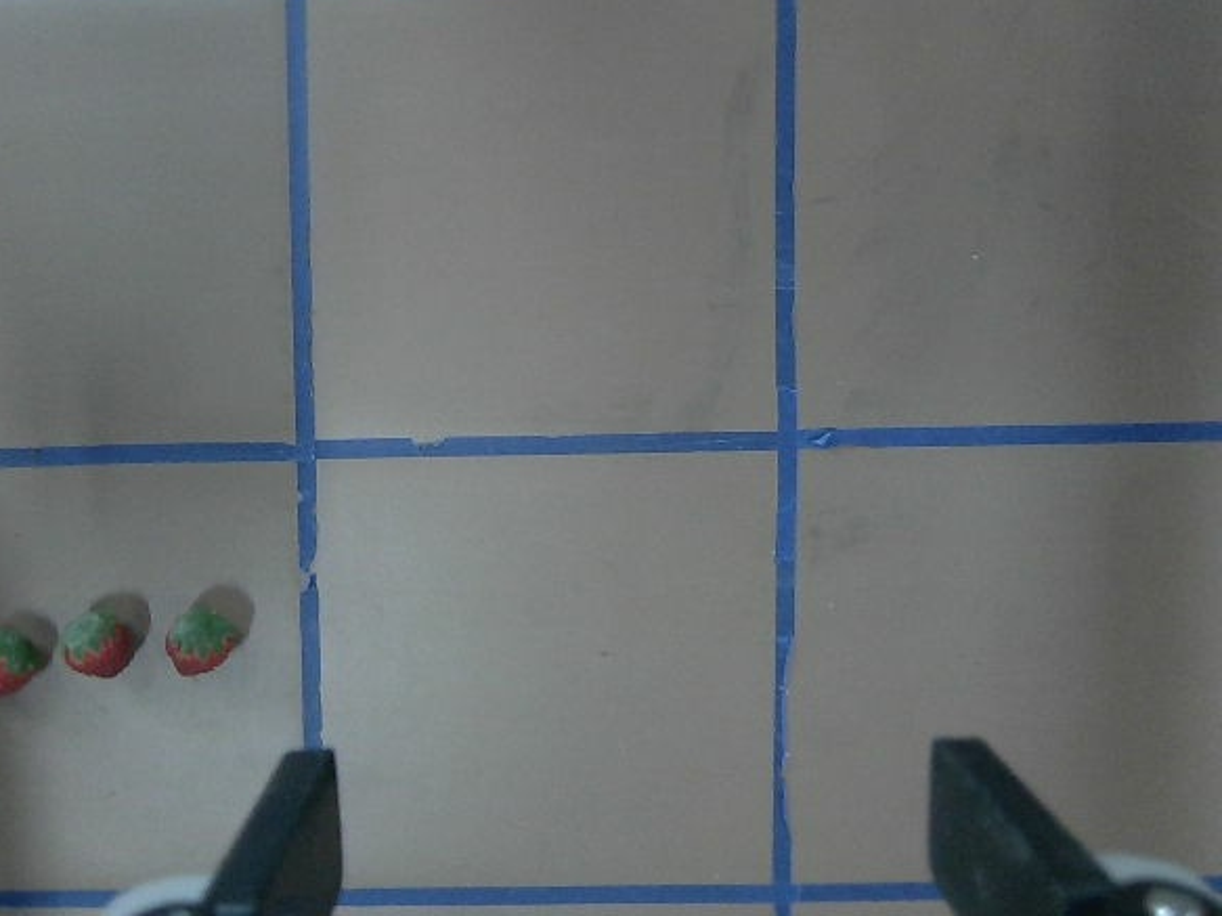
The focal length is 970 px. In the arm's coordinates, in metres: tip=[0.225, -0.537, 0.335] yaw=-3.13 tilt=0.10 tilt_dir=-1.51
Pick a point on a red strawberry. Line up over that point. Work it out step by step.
Red strawberry: at (3, 659)
Going straight down, the gripper lands at: (590, 527)
Offset right in the picture: about -0.291 m
Offset up in the picture: about -0.056 m
Picture right, in the arm's axes = (cos(yaw), sin(yaw)) = (cos(-3.13), sin(-3.13)) = (-1.000, -0.012)
Picture up, in the arm's axes = (-sin(yaw), cos(yaw)) = (0.012, -1.000)
Move = offset right * picture right + offset up * picture up = -0.291 * (-1.000, -0.012) + (-0.056) * (0.012, -1.000) = (0.290, 0.059) m
Target = tip + move = (0.225, -0.537) + (0.290, 0.059) = (0.515, -0.478) m
Length of the move = sqrt(0.290^2 + 0.059^2) = 0.296 m
Lined up already (within 0.02 m)? 0.296 >= 0.02, so no
